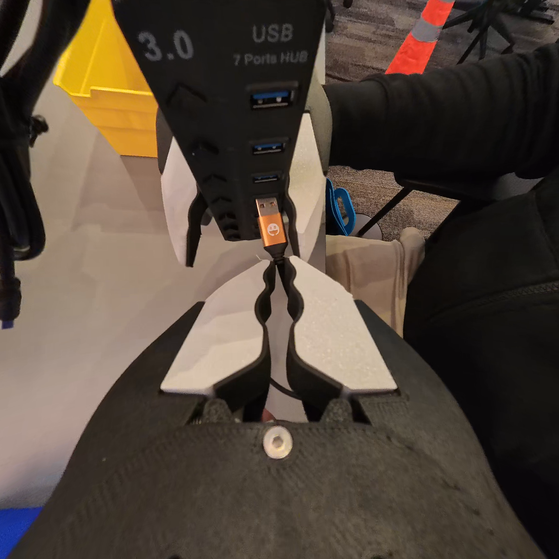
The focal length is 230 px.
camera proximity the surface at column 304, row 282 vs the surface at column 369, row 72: surface at column 304, row 282
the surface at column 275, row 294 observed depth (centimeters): 30.8
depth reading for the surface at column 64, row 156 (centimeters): 33.3
